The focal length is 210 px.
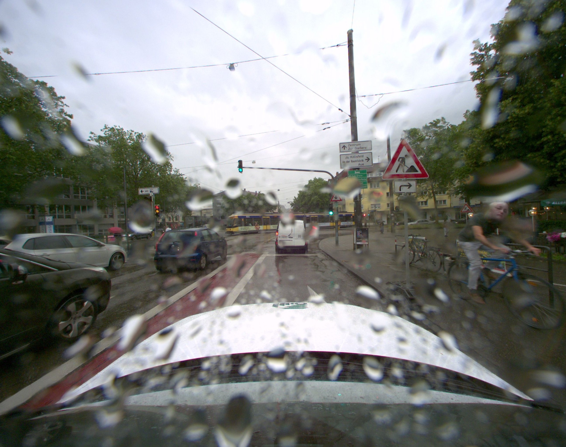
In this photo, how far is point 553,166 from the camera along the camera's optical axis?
11.8 metres

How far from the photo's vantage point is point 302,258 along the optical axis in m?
9.37

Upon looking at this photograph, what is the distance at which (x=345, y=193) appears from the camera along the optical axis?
11820 millimetres

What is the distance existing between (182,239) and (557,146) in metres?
19.4

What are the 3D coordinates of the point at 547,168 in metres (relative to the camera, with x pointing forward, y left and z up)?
(12.10, -14.87, 3.04)

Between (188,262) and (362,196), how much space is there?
9111 millimetres

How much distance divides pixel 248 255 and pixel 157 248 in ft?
13.5

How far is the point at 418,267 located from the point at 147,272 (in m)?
8.52

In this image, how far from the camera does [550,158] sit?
471 inches

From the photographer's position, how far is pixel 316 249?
12424 mm

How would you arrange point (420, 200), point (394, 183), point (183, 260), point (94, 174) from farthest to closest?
point (420, 200), point (94, 174), point (183, 260), point (394, 183)

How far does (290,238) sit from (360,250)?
13.1 ft

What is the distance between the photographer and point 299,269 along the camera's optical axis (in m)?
10.6

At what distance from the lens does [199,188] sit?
7928cm

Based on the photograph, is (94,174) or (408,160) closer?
(408,160)

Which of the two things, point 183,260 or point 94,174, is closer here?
point 183,260

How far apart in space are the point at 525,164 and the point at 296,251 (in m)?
15.9

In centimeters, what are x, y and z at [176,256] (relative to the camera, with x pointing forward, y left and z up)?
(679, 354, -108)

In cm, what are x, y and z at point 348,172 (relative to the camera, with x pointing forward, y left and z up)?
(1151, -335, 266)

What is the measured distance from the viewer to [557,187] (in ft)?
62.6

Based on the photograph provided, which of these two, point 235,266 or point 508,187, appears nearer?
point 235,266

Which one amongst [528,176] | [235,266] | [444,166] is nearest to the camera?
[235,266]

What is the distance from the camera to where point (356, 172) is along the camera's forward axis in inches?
452
